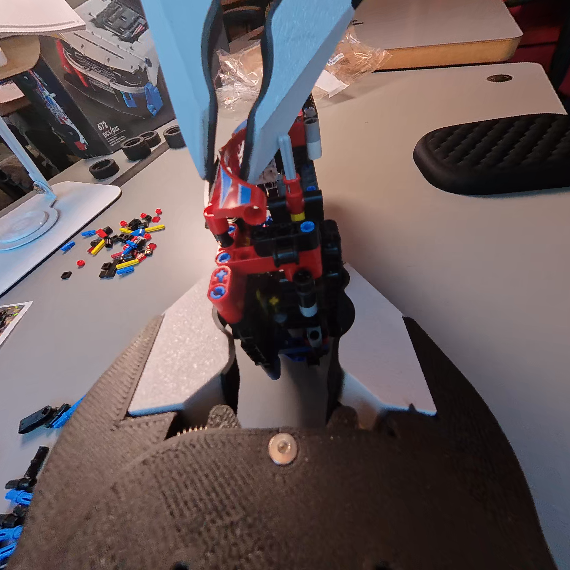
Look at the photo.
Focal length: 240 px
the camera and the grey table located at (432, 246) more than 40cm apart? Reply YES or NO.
NO
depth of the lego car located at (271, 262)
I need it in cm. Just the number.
9
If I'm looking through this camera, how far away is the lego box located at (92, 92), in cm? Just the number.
41
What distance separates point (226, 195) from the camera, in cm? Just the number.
7
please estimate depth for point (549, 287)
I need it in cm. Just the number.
18
